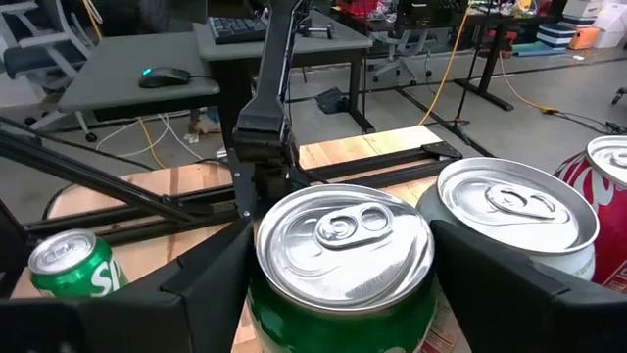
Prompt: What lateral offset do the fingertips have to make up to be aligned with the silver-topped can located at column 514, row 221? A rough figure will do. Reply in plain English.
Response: The lateral move that lines the hand up with the silver-topped can located at column 514, row 221 is 0.06 meters to the right.

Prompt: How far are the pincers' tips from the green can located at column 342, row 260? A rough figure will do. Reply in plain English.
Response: From the fingertips, the distance to the green can located at column 342, row 260 comes to 0.02 meters.

